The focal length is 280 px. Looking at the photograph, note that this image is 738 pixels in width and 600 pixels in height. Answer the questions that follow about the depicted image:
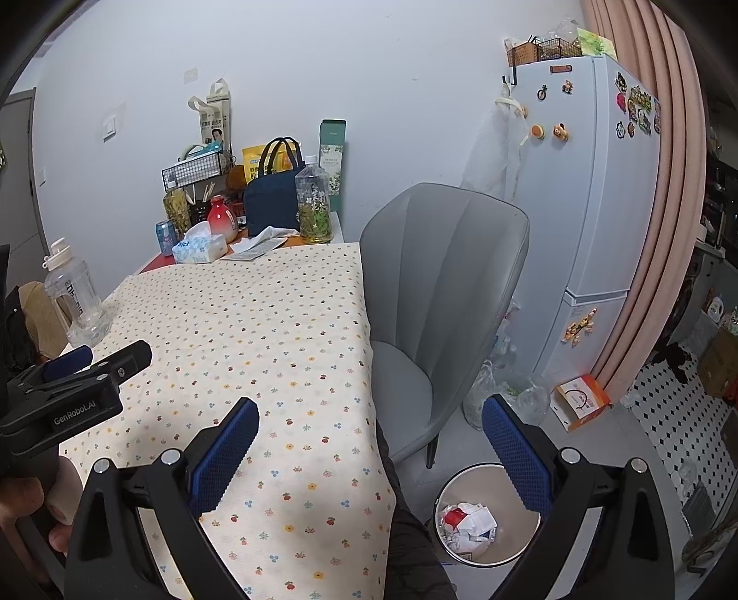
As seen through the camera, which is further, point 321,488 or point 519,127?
point 519,127

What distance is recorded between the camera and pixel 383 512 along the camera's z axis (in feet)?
0.724

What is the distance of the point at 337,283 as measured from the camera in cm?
53.3

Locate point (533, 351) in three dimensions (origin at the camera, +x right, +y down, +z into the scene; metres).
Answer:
(0.685, 0.147, 1.033)

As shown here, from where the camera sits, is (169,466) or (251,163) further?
(251,163)

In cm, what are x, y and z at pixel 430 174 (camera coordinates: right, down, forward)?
(25.1, -58.0, 103.8)

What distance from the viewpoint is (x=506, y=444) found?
3.45 inches

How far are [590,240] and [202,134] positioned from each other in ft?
4.555

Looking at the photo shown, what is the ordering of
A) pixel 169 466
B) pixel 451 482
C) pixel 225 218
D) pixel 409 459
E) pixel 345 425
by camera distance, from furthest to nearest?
pixel 409 459
pixel 225 218
pixel 451 482
pixel 345 425
pixel 169 466

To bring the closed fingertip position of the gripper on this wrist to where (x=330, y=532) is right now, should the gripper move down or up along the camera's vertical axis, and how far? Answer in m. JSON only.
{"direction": "down", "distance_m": 0.145}

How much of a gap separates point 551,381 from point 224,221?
1.378 m

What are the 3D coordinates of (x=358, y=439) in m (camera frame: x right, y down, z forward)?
(-0.010, 0.124, 0.269)

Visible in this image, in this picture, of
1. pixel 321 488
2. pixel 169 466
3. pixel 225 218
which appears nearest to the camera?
pixel 169 466

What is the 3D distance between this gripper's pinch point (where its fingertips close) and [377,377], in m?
0.607

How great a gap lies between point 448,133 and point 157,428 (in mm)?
1253

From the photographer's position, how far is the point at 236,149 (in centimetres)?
88.0

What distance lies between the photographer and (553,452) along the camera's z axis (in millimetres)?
68

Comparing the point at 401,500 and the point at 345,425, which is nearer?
the point at 345,425

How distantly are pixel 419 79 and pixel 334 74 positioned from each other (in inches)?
12.90

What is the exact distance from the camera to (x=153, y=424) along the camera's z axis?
257mm

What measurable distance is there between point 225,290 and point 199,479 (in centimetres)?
53.4

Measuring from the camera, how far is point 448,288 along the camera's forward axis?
633mm

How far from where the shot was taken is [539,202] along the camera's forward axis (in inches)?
33.72

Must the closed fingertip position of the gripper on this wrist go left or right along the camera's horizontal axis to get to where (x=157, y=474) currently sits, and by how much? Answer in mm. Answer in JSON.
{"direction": "left", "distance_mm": 61}

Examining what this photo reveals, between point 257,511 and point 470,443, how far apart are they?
0.990 m

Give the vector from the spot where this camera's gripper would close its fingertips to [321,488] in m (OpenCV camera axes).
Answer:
(-0.044, 0.120, 0.092)

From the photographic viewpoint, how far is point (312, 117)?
0.857m
